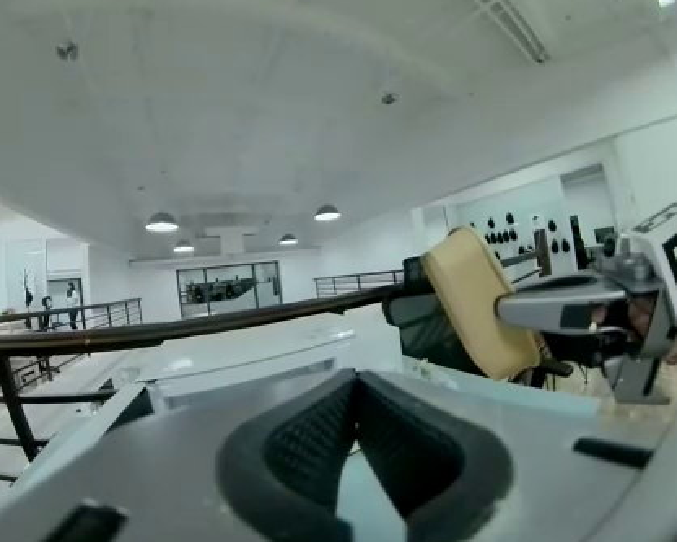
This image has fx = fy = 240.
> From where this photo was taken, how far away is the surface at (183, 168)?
roughly 3.60 m
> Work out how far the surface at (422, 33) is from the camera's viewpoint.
roughly 1.90 m
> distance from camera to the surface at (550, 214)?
roughly 3.40 m
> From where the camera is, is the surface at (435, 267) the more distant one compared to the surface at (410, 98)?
no
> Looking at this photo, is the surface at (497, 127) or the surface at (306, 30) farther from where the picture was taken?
the surface at (497, 127)
